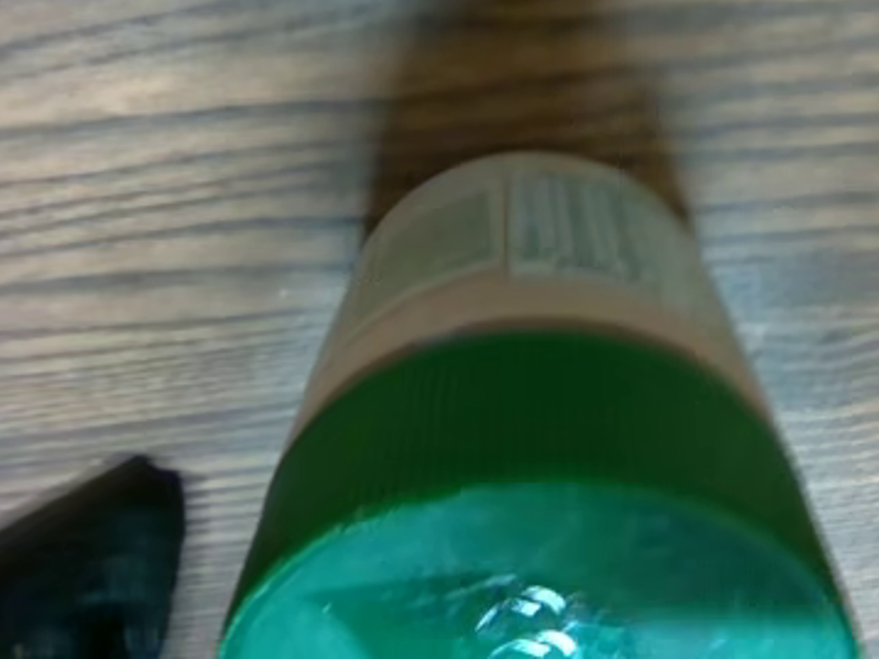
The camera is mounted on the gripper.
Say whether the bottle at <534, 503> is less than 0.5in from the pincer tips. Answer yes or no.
no

